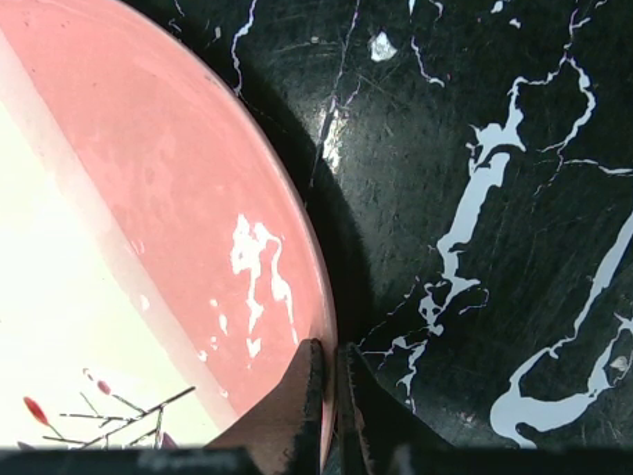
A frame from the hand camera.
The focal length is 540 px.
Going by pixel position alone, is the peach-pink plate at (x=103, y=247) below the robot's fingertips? No.
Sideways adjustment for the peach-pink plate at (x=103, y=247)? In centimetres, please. Left: 7.1 centimetres.
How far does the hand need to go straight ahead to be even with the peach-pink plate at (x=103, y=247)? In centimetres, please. Roughly 3.6 centimetres.
